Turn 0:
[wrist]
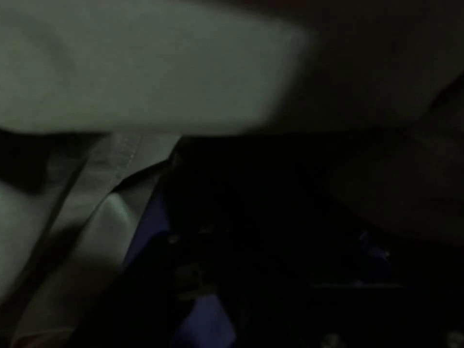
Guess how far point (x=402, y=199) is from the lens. 4.1 in.
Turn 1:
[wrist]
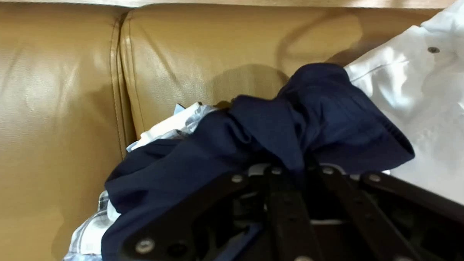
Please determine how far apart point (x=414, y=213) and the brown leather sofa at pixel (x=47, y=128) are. 14.4 in.
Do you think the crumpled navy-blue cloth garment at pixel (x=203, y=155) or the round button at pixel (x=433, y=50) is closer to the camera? The crumpled navy-blue cloth garment.
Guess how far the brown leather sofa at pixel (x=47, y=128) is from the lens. 13.2 in.
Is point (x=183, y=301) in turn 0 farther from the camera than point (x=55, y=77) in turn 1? Nope.
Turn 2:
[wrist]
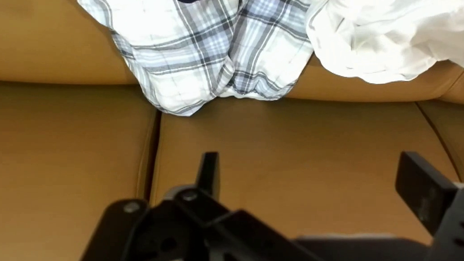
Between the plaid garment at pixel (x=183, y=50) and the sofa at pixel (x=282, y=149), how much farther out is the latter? 5.0 in.
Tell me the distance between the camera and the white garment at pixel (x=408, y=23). 14.4 in.
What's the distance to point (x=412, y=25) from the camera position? 14.8 in.
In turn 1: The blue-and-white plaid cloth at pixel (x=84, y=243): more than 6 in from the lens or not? Yep.
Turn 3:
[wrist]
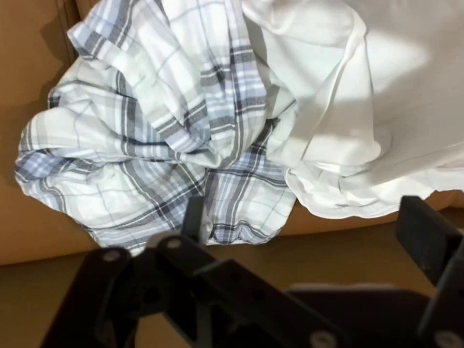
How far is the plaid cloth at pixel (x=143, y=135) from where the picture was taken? 12.7 in.
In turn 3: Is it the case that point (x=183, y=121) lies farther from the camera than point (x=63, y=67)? Nope.
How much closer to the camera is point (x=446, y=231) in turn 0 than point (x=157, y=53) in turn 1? 8.4 in.
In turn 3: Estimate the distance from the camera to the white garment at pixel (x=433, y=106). 12.0 in.
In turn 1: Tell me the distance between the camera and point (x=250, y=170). 5.3 in.
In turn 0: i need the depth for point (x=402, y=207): 4.1 in.
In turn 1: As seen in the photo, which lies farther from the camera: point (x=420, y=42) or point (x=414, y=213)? Point (x=420, y=42).
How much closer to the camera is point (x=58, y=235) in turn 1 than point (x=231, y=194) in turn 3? 4.0 in.
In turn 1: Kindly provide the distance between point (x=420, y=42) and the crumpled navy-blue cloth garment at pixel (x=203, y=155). 9.8 in.
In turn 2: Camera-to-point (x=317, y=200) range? 21.0 in.
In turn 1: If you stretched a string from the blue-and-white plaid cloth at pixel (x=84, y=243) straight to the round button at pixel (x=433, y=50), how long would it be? 16.2 in.
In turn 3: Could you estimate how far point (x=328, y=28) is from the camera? 11.6 in.
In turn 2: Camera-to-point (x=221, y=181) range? 21.4 in.
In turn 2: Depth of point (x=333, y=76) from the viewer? 23.1 in.
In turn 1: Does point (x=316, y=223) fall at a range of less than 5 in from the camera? Yep.
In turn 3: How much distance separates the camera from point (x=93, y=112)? 13.1 in.
